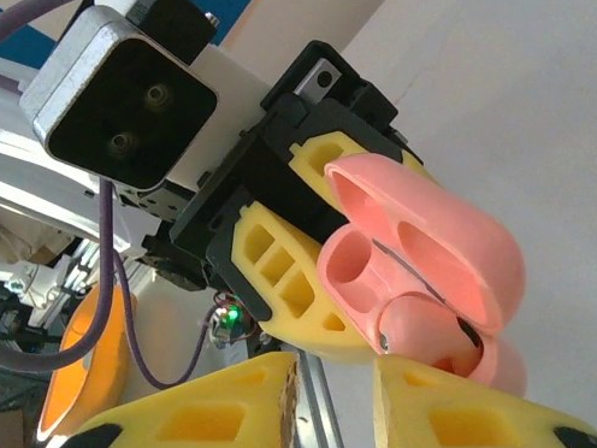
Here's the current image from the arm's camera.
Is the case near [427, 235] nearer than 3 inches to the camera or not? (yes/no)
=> No.
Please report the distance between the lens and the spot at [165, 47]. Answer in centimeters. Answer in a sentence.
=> The camera is separated from the spot at [165, 47] by 14.3 centimeters.
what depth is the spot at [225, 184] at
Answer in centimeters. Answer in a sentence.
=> The camera sees the spot at [225, 184] at a depth of 17.0 centimeters.
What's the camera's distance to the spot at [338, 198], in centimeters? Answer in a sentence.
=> The z-distance from the camera to the spot at [338, 198] is 12.3 centimeters.
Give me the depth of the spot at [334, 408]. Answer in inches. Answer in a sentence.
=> The camera is separated from the spot at [334, 408] by 15.1 inches.
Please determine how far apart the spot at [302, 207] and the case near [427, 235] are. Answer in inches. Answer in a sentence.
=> Going straight from the spot at [302, 207] to the case near [427, 235] covers 3.7 inches.
